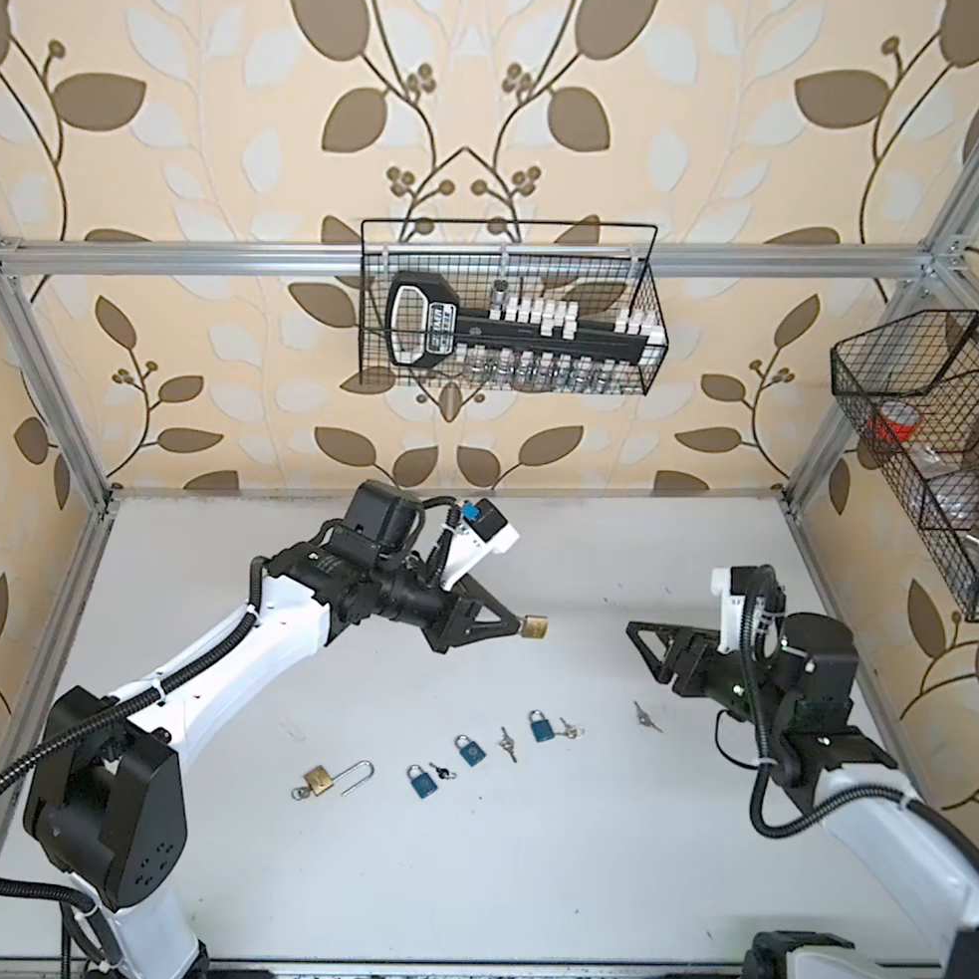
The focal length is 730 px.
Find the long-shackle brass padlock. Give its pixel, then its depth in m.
(318, 781), 0.906 m
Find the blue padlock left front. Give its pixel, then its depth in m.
(470, 751), 0.931 m
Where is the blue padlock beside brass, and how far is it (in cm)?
(424, 786), 90.4 cm
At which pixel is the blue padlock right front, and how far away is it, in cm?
(540, 730), 95.1 cm
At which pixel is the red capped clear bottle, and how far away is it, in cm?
(892, 421), 89.3 cm
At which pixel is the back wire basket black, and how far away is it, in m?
(534, 307), 0.831 m
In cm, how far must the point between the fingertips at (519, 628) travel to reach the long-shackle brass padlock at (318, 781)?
33.3
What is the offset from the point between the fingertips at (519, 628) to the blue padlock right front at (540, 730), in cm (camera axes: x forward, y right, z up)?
18.6, 5.7, -14.7
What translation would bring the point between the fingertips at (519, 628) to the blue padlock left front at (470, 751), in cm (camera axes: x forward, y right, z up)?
16.6, -3.6, -16.9
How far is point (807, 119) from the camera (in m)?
0.829
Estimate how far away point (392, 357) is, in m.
0.911
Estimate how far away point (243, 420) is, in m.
1.155
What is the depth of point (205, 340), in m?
1.044
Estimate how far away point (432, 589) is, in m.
0.696
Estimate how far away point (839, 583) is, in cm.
116.5
